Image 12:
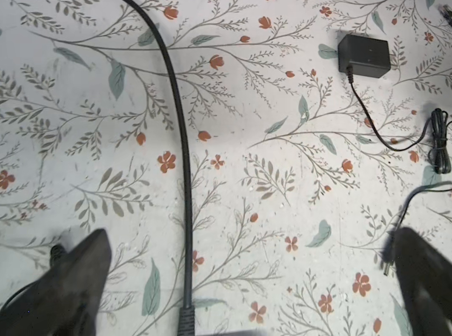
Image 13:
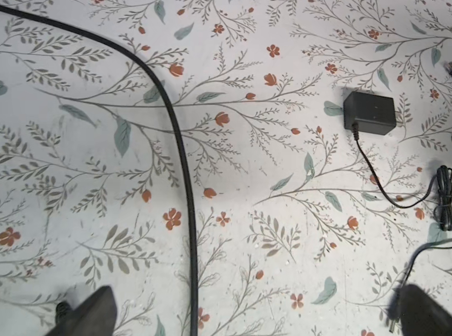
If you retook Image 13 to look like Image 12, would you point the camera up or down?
down
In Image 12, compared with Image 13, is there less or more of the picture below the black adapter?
more
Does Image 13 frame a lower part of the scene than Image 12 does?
no
